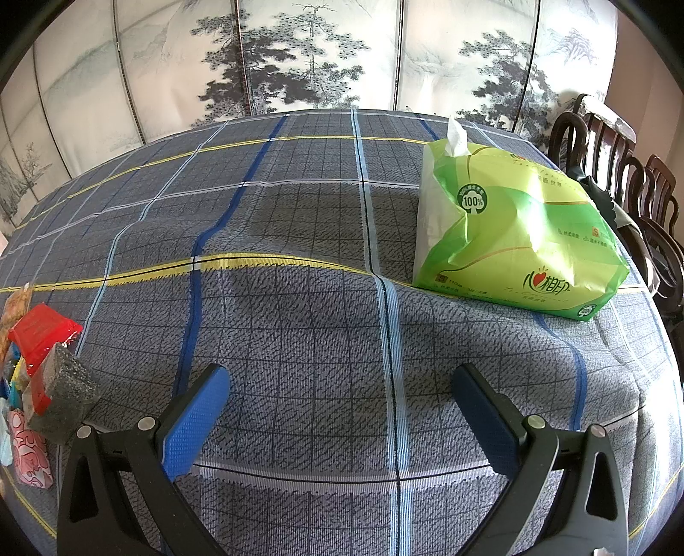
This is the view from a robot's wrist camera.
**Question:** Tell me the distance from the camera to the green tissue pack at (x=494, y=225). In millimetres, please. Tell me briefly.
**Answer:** The depth is 104 millimeters.

